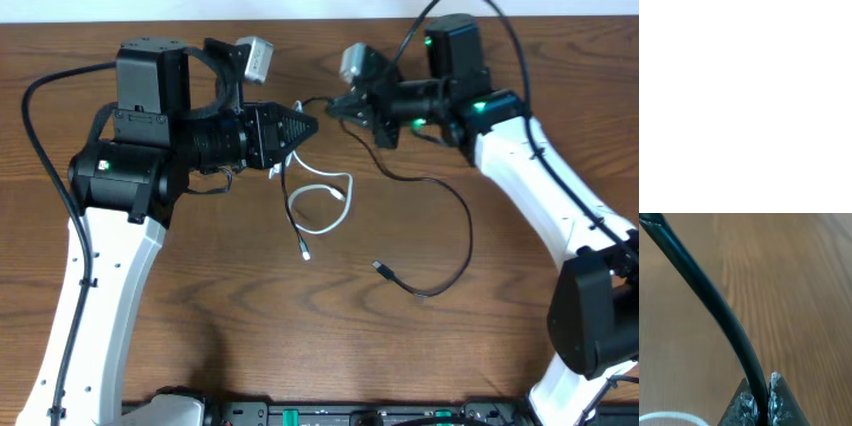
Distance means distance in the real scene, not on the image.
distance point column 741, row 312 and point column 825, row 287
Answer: 15.2 cm
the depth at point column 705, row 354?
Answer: 38.3 cm
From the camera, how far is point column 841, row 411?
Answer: 32.1 cm
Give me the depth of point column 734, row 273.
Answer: 48.5 cm
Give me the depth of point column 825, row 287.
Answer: 45.2 cm
